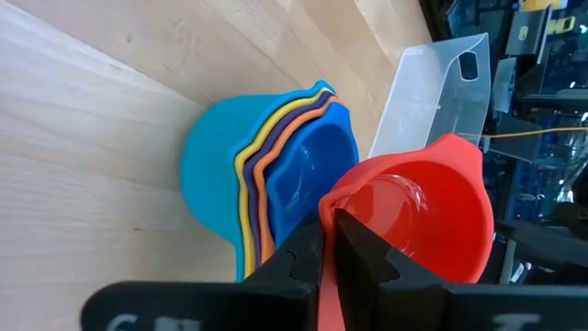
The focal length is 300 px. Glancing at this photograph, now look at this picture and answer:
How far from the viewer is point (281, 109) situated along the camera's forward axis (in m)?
0.12

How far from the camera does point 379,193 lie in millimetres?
129

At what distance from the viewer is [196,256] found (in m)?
0.17

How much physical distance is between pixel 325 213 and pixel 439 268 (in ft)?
0.22

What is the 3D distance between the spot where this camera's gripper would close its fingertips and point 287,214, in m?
0.02

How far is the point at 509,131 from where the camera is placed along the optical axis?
2186mm

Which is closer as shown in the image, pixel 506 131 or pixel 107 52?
pixel 107 52

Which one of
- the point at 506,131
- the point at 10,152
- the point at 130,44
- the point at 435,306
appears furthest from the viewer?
the point at 506,131

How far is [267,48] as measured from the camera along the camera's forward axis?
7.26 inches

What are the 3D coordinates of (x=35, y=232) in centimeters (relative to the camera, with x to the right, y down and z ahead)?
(-9.9, 2.4, 11.1)

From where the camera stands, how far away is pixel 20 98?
0.10 metres

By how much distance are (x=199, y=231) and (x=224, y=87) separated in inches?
3.24

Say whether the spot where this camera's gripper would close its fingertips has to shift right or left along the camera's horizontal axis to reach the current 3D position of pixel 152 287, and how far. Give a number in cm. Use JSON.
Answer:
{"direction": "left", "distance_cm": 2.7}

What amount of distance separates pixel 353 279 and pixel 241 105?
3.82 inches

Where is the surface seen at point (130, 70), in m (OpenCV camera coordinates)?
(-0.071, -0.042, 0.127)

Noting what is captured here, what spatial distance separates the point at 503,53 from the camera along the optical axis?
1.59 metres

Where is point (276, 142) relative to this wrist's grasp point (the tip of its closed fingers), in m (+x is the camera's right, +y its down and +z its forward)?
(-0.018, -0.030, 0.009)

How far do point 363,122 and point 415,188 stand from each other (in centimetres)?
18.0

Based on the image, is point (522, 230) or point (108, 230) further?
point (522, 230)

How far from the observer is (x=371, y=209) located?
0.425 ft

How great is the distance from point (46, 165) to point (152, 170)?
0.04 m

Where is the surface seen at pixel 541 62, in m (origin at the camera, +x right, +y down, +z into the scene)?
(1.259, -0.550, 1.515)

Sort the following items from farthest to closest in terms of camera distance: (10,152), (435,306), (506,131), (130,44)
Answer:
(506,131)
(130,44)
(10,152)
(435,306)

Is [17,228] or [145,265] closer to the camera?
[17,228]

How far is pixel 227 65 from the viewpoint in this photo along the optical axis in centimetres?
16.4

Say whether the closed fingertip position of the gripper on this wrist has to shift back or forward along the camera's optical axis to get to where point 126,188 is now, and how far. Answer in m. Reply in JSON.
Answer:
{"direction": "forward", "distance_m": 0.025}
